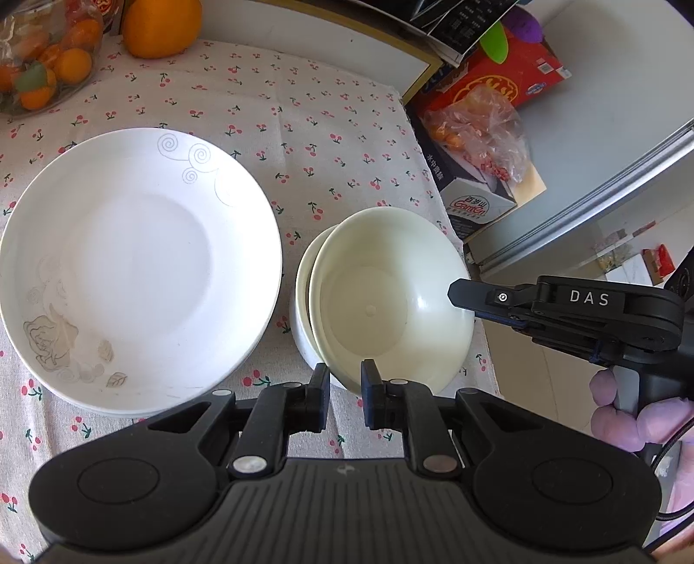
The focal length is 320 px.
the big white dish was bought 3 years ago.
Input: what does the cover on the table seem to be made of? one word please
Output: fabric
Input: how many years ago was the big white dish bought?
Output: it was bought 3 years ago.
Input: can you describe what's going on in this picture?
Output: a black gripper is reaching over a table covered with a patterned cloth, where a large white dish sits beside some stacked cream bowls. there's orange fruit at the top left and some boxes and a plastic bag at the upper right. a second black device marked "DAS" comes in from the right, with a hand in a light purple glove next to it.
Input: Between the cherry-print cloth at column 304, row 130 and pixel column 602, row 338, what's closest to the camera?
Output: Pixel column 602, row 338.
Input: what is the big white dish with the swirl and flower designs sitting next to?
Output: it's sitting next to the stacked cream bowls.
